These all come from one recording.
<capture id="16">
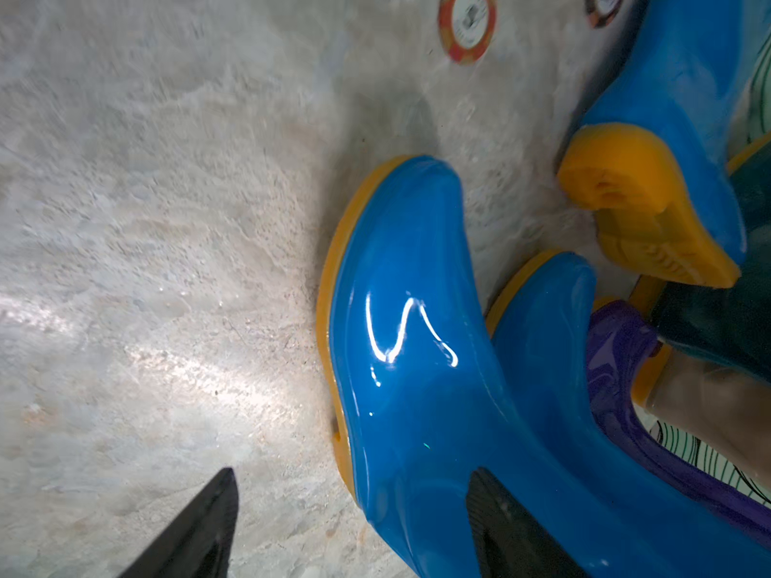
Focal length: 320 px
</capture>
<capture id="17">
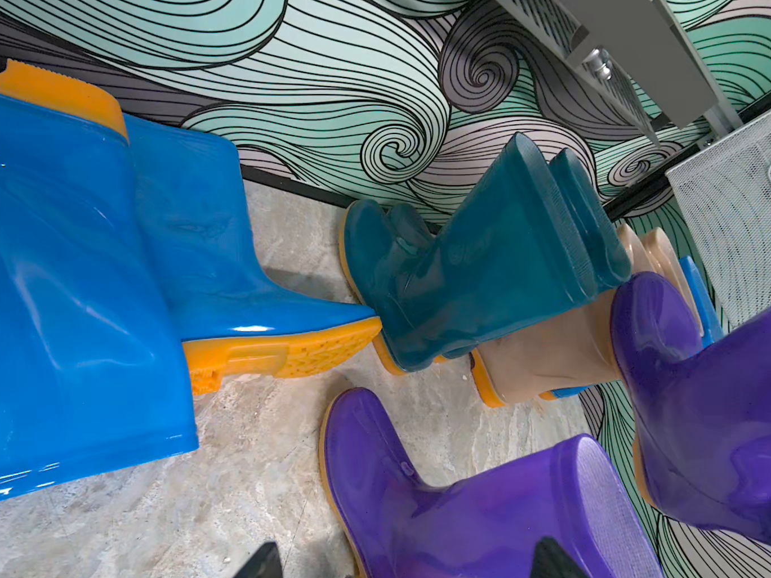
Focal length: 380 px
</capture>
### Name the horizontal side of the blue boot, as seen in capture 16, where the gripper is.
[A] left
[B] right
A

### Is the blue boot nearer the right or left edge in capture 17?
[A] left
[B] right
B

